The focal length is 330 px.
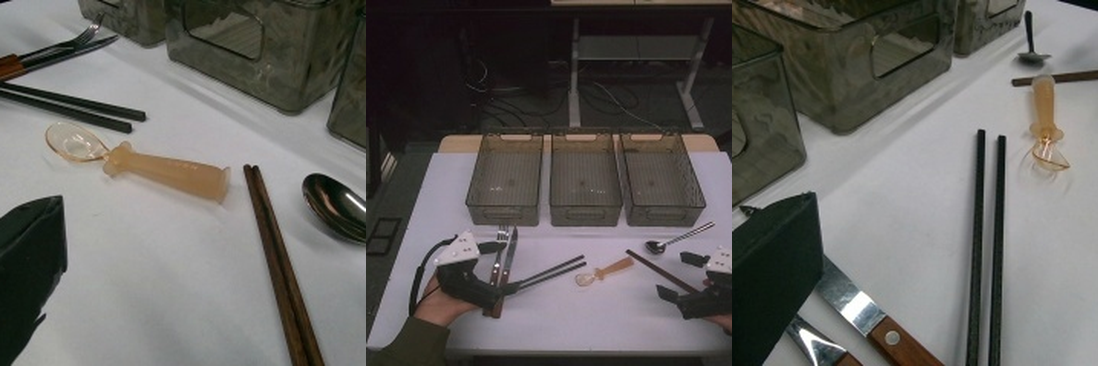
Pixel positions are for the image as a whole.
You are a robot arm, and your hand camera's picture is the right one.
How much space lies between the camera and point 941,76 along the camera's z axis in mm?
317

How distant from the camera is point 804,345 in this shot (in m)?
0.14

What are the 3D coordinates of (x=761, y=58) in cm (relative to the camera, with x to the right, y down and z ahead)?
(-7.3, -6.0, 16.8)

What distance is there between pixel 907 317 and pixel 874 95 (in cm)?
16.2

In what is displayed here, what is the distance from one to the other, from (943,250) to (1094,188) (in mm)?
121

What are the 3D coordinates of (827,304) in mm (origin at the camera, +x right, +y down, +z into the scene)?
(-40, 57, 159)

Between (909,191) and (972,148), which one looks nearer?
(909,191)

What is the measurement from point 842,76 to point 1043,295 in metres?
0.18

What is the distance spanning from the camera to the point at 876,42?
0.23 meters

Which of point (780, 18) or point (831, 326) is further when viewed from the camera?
point (780, 18)

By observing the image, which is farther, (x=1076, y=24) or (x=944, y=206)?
(x=1076, y=24)

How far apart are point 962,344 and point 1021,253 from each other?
61mm

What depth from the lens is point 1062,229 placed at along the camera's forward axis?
0.642 ft

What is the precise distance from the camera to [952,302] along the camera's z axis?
163 millimetres

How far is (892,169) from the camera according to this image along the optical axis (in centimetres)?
22.7

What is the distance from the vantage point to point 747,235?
69mm

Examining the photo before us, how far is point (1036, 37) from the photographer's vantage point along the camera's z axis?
0.40m
